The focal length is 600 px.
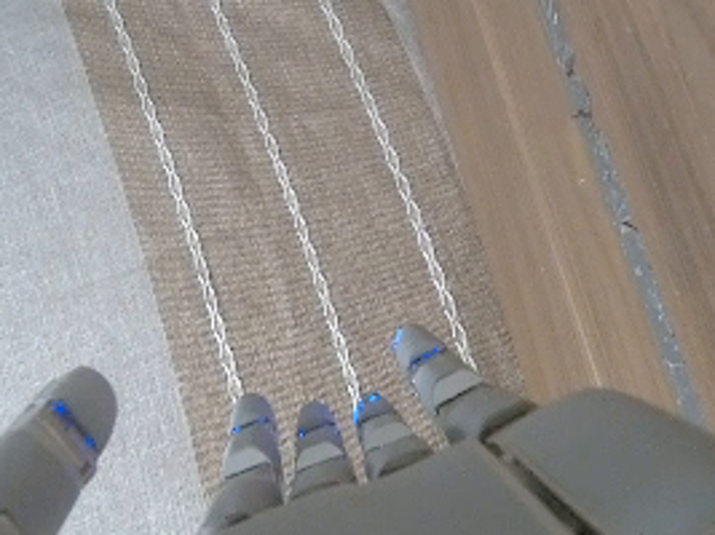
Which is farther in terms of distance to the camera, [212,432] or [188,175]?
[188,175]

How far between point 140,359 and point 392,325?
238mm

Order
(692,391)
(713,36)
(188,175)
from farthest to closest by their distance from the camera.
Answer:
(188,175) → (692,391) → (713,36)

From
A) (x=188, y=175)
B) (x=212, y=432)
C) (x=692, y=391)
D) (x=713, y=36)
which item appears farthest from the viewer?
(x=188, y=175)

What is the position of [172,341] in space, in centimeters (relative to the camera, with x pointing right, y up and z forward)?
(-17.7, -6.6, 55.0)

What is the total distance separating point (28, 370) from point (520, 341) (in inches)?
18.02

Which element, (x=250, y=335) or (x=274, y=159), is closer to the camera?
(x=250, y=335)

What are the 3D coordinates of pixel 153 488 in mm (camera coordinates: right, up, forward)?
(-185, -184, 508)

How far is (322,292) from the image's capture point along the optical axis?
0.562m

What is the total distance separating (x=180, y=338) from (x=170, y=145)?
0.188 m

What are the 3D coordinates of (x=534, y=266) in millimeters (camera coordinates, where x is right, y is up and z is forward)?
(124, -2, 449)

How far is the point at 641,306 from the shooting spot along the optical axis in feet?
1.019

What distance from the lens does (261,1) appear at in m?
0.658

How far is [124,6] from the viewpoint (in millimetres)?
670

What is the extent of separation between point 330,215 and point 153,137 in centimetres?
20.1

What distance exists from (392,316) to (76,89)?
40.6 cm

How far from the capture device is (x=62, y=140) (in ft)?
2.035

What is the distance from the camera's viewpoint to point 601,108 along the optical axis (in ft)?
1.008

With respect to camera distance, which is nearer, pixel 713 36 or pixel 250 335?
pixel 713 36

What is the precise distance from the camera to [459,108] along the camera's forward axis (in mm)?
544

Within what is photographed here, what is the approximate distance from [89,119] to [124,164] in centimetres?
6.6

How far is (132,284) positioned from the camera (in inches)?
22.38

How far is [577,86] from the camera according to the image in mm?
327
